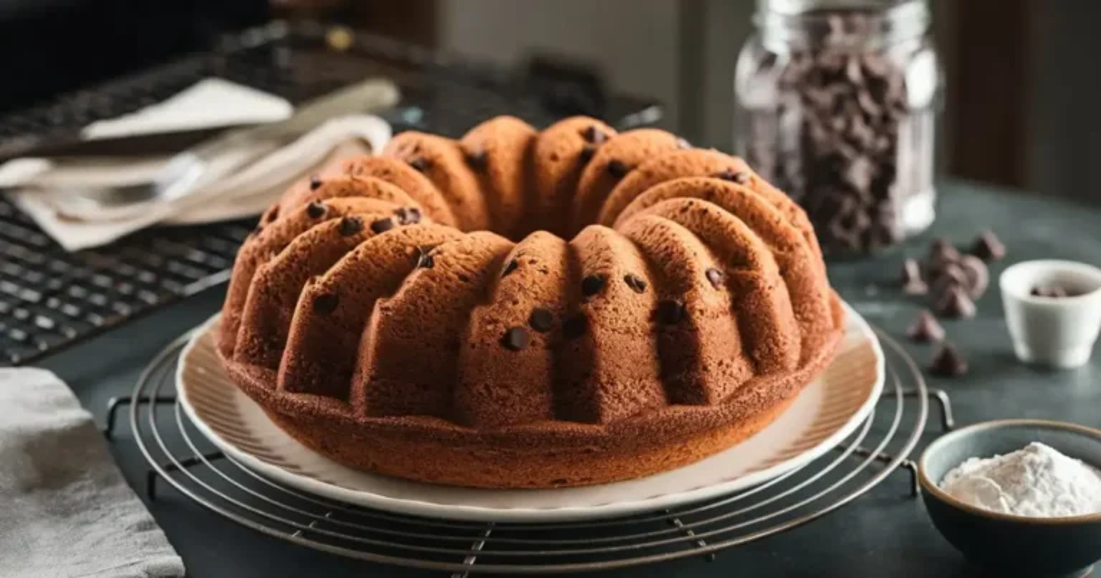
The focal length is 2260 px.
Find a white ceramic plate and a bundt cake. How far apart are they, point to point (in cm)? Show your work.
White ceramic plate: at (601, 501), depth ≈ 87.6 cm
Bundt cake: at (528, 307), depth ≈ 86.9 cm
Gap across the image ≈ 8.0 cm
Depth gap = 87.6 - 86.9 = 0.7 cm
Straight-line distance = √(gap across the image² + depth gap²) = √(8.0² + 0.7²) = 8.0 cm
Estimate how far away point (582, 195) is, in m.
1.007
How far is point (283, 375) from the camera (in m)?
0.900
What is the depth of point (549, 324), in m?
0.866
